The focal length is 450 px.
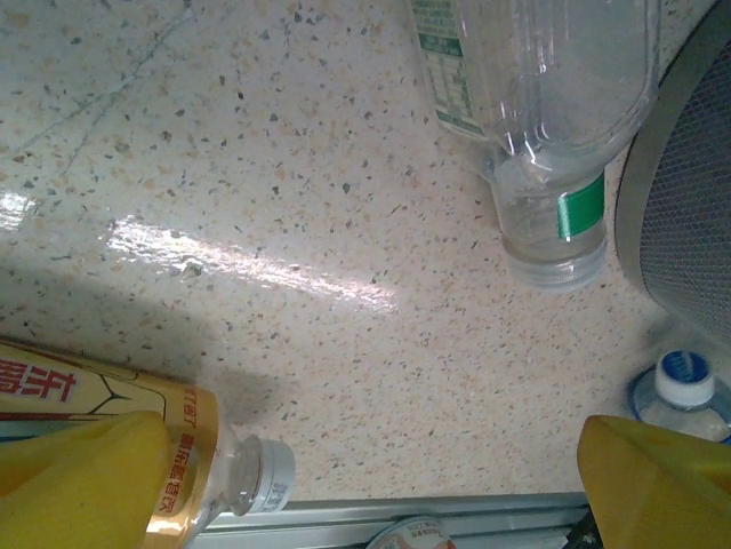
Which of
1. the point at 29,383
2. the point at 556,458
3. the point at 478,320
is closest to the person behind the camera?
the point at 29,383

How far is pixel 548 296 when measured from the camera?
25.2cm

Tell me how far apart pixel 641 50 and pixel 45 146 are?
17.9 centimetres

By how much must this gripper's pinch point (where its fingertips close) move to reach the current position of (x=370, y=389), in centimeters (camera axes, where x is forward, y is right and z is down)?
(14.8, 0.2, 2.8)

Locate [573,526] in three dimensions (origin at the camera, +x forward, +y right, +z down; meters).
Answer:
(0.442, 0.210, 0.254)

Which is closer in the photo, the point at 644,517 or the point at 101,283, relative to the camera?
the point at 644,517

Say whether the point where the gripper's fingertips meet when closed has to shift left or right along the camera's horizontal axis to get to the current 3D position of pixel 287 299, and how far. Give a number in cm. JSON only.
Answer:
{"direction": "left", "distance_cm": 3.5}

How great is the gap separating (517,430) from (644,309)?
0.388 ft

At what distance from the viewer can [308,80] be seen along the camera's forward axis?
152 millimetres

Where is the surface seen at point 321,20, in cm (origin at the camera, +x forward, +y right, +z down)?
(14.4, -1.4, -8.3)

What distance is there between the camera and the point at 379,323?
0.219 meters

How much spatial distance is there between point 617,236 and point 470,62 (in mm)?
165

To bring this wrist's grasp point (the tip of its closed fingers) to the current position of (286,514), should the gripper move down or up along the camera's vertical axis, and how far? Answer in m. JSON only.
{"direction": "down", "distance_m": 0.114}

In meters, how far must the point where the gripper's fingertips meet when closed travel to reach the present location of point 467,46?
0.102

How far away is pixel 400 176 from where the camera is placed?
18.2 centimetres

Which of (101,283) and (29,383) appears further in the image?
(101,283)

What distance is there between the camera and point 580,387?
12.31 inches

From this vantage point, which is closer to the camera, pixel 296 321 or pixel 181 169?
pixel 181 169

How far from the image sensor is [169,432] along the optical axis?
0.153 meters

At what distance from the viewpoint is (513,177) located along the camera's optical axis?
0.147m

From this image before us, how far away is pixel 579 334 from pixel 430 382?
4.13 inches

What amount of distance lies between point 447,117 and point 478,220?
6.6 centimetres

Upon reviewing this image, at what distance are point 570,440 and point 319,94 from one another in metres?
0.326

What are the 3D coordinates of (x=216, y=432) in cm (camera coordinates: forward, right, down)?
(16.4, -5.5, 5.9)

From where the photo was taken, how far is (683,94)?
0.635ft

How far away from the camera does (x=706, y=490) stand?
0.061 metres

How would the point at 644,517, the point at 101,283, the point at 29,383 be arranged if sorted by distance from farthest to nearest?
the point at 101,283
the point at 29,383
the point at 644,517
